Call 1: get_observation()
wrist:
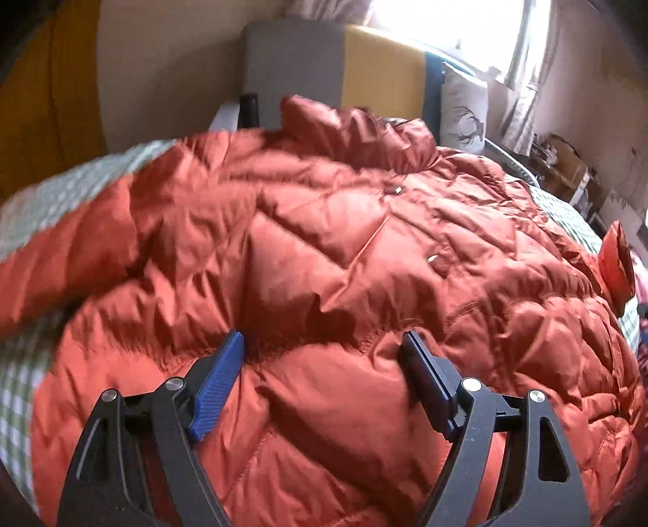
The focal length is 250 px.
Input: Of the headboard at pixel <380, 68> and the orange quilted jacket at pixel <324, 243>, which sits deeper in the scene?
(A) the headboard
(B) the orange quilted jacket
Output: A
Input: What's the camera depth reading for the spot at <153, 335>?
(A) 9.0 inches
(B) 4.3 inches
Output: B
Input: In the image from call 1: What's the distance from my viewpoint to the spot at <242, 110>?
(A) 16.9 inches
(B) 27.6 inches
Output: B
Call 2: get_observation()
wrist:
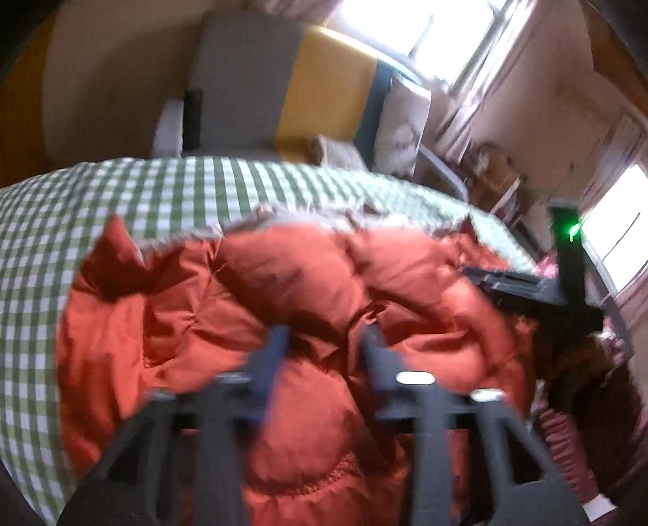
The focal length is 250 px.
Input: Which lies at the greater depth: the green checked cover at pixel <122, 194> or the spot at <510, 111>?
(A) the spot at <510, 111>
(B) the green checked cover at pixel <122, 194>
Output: A
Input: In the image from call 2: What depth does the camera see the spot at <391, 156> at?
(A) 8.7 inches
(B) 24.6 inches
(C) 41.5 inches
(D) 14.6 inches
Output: C
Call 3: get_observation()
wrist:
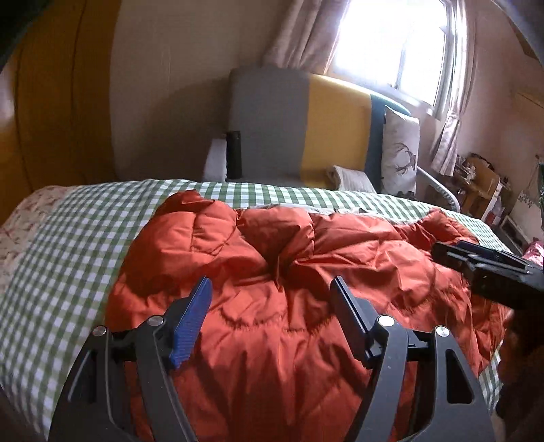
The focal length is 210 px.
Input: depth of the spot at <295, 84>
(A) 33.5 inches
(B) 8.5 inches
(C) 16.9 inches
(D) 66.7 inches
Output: A
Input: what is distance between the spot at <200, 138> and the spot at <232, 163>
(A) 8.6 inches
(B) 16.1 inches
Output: B
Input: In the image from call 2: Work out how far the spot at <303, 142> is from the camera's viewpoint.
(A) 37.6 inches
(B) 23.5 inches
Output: A
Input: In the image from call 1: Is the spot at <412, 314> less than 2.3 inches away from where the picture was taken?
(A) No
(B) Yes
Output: A
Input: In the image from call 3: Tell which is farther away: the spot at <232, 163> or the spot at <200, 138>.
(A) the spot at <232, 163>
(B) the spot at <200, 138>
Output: B
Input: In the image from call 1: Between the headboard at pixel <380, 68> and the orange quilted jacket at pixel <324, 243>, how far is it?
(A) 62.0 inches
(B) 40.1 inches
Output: B
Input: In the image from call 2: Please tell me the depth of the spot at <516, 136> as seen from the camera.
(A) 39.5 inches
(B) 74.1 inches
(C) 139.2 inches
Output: B
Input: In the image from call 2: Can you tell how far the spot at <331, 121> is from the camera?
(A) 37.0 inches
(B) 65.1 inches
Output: A
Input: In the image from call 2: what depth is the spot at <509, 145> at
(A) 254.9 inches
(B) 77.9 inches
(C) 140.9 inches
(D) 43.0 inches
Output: B
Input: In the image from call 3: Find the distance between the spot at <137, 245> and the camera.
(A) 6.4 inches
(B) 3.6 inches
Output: A
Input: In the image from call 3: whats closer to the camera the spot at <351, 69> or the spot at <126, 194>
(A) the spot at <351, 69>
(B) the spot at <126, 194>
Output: B
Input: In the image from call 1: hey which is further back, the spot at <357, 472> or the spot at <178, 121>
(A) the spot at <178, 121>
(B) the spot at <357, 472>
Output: A
